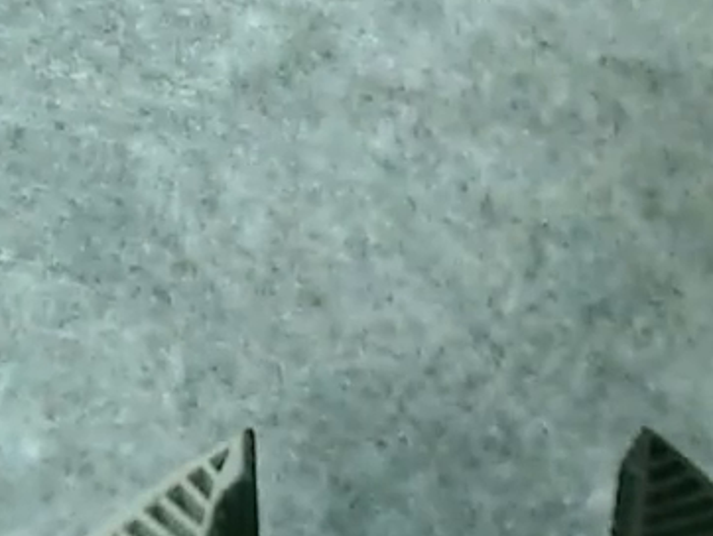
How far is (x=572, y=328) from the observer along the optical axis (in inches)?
6.22

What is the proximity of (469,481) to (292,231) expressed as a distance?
0.054 metres

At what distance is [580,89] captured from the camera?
163 millimetres

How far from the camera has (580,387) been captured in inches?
6.19

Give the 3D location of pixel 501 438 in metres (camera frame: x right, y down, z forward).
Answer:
(0.025, 0.030, 0.155)

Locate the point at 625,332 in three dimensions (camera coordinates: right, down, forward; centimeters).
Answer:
(4.8, 1.1, 15.9)

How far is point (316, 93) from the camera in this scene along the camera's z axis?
158 mm

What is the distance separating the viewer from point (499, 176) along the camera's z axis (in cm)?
16.0

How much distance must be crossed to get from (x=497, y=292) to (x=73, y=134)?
0.257 feet

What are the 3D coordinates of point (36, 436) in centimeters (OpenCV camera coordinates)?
(-5.4, 2.8, 14.8)

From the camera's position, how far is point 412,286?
156 millimetres

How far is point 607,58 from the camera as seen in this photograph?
0.538 feet

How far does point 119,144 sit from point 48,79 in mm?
16

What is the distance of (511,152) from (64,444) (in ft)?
0.303

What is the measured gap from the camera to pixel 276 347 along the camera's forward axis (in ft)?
0.502

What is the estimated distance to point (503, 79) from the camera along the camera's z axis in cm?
16.2

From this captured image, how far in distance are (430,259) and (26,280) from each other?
69 mm

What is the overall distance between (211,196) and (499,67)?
0.056 meters
